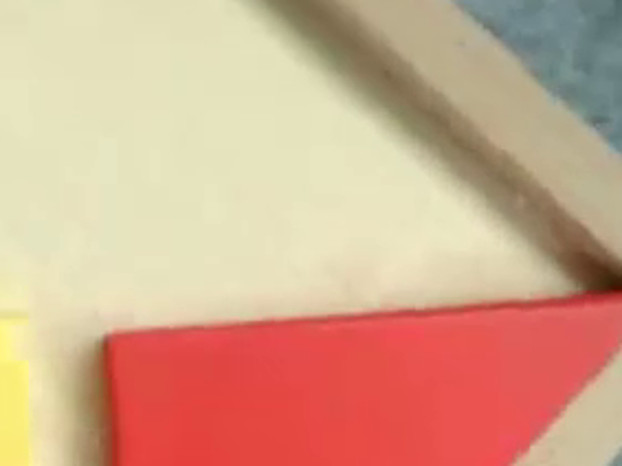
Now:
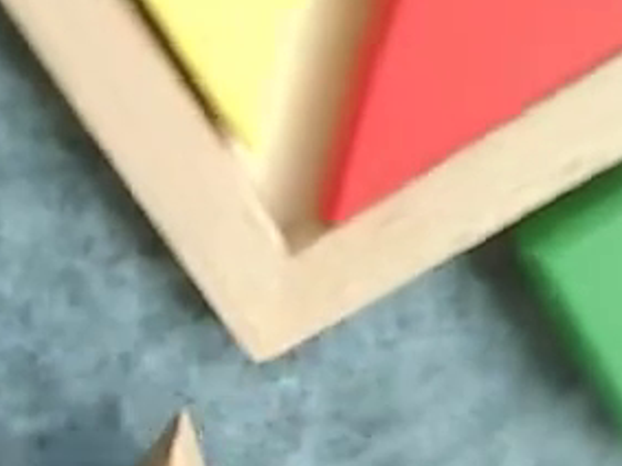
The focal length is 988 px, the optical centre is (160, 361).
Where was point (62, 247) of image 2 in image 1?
out of view
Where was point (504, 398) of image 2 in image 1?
out of view
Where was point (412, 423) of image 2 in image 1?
out of view
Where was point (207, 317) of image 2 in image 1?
out of view
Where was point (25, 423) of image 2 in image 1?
out of view
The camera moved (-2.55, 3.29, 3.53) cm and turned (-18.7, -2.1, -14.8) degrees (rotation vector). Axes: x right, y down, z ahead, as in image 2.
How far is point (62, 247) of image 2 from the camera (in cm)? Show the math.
Match in image 1: out of view, so can't triangulate
Depth by eye: about 11.3 cm
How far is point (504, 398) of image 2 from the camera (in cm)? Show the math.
Match in image 1: out of view, so can't triangulate
Depth by eye: about 12.0 cm
